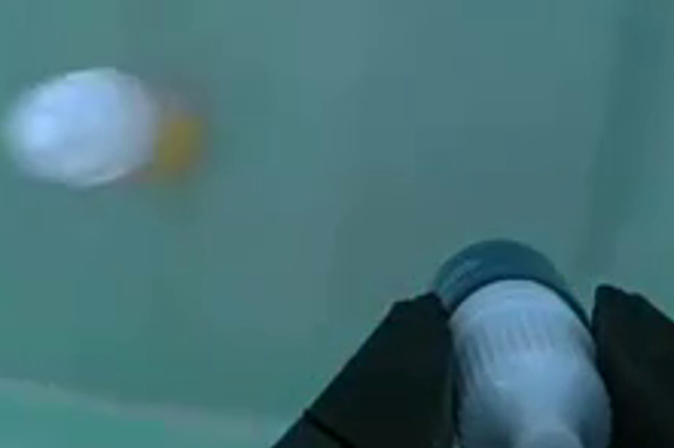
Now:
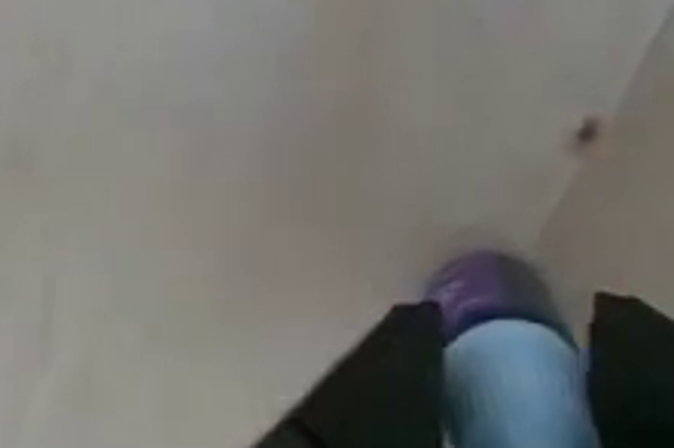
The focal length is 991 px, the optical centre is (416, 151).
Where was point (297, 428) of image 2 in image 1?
on the gripper
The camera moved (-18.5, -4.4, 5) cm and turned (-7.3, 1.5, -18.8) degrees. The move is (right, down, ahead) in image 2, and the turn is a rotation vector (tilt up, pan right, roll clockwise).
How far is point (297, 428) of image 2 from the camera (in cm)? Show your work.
In image 1: it moves with the camera, so can't triangulate
Depth: about 7.2 cm
